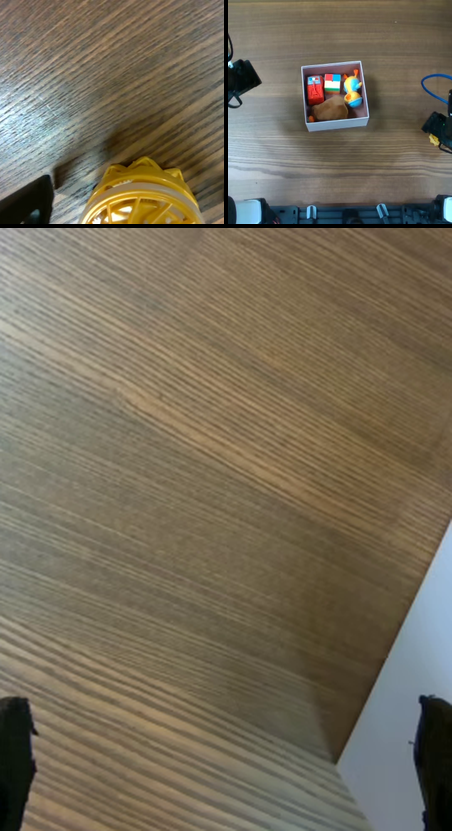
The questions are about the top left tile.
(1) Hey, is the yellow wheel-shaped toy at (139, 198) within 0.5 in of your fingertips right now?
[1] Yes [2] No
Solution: 2
